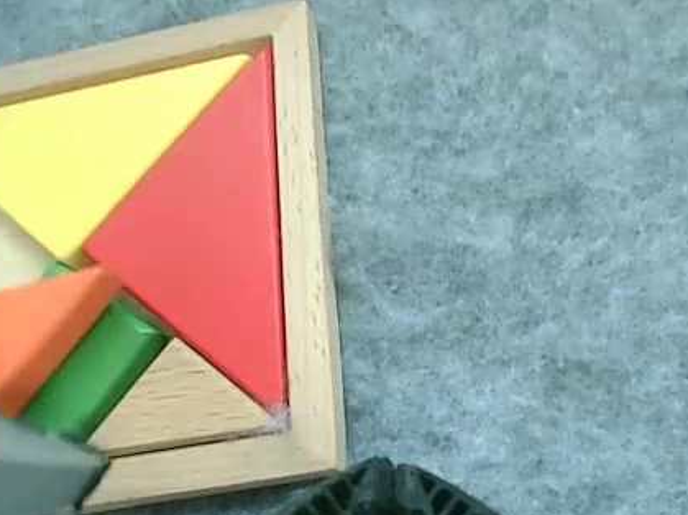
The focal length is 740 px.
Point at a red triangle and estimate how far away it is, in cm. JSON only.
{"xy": [191, 241], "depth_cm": 16.5}
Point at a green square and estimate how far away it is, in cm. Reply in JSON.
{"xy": [122, 343], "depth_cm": 16.0}
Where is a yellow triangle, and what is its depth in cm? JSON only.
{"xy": [56, 159], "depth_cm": 17.8}
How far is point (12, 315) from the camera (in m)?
0.158
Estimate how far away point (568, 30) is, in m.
0.175
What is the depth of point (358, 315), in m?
0.161
